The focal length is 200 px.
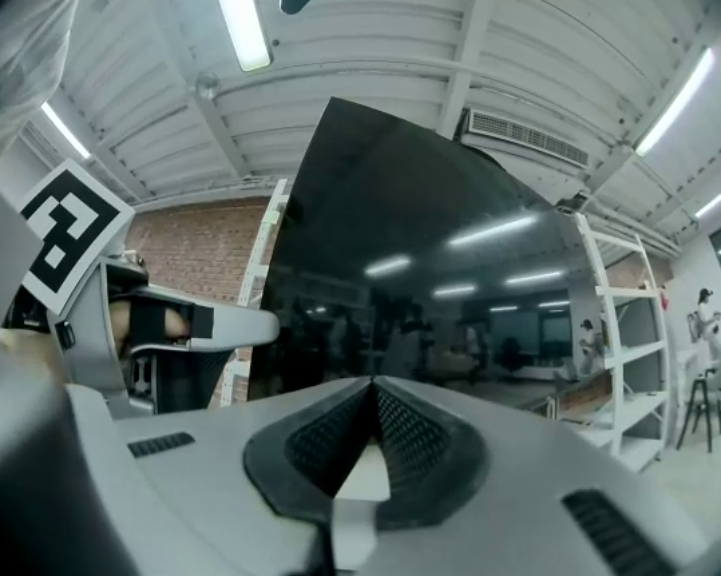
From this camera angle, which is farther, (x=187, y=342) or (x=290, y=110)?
(x=290, y=110)

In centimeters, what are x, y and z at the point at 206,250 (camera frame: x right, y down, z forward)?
(-192.0, -45.2, 215.9)

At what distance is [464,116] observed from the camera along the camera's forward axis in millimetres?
1095

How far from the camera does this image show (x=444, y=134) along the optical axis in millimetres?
1240

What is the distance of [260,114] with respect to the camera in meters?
1.340

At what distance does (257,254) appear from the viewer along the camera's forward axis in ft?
2.725

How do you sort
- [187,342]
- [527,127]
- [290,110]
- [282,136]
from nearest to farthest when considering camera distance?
[187,342] → [527,127] → [290,110] → [282,136]

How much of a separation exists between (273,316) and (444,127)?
1.752 metres

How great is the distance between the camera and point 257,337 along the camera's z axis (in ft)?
0.401

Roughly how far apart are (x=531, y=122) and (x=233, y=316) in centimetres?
230.0

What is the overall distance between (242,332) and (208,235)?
9.573ft

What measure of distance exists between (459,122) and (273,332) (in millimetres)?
1863

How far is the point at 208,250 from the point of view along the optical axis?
2158 mm

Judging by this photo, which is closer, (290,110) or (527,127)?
(527,127)

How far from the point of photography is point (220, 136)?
54.52 inches

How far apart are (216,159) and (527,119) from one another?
313.6 centimetres

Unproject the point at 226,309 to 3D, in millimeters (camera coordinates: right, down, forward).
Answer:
(-84, 14, 115)

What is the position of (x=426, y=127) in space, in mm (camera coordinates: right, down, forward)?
(548, -1371, 1386)

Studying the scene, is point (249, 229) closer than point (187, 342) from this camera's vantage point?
No

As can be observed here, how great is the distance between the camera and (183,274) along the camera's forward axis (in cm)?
207.8

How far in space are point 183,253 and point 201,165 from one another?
1141 millimetres

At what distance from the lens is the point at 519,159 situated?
1190 mm

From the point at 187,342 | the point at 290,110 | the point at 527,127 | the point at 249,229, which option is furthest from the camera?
the point at 249,229
